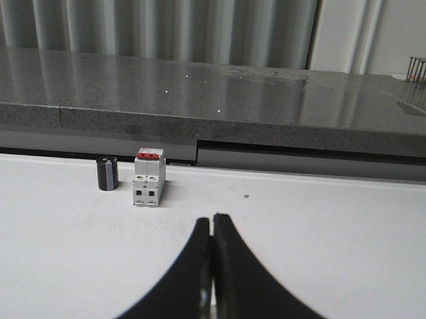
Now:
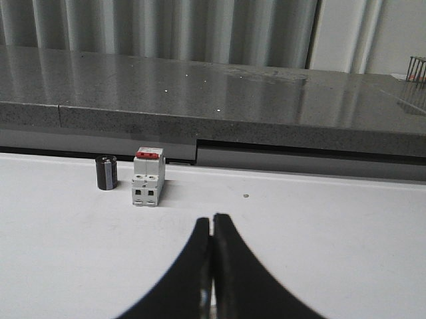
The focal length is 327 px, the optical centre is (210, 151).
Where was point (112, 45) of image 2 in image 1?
[113, 46]
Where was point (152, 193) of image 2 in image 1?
[152, 193]
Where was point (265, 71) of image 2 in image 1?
[266, 72]
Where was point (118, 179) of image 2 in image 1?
[119, 179]
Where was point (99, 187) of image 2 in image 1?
[100, 188]
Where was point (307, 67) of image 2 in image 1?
[307, 68]
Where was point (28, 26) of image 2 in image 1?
[29, 27]
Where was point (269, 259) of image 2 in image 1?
[269, 259]
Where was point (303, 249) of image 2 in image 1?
[303, 249]
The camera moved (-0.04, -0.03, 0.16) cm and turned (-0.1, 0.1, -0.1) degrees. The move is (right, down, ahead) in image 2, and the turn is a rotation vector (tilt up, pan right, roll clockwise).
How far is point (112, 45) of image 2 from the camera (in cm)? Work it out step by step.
Same point in image 1: (113, 46)
Lens distortion: small
With the camera's turn undone = (113, 46) rotated by (0.1, -0.1, 0.1) degrees = (113, 45)
Parallax in x = 113 - 112 = 1 px, too small to triangulate
Estimated depth ≈ 108.2 cm
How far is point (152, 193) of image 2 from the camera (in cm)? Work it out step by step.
Same point in image 1: (152, 193)
Lens distortion: small
With the camera's turn undone = (152, 193) rotated by (0.1, -0.1, 0.1) degrees = (151, 192)
Parallax in x = 151 - 152 = -1 px, too small to triangulate
Estimated depth ≈ 45.5 cm
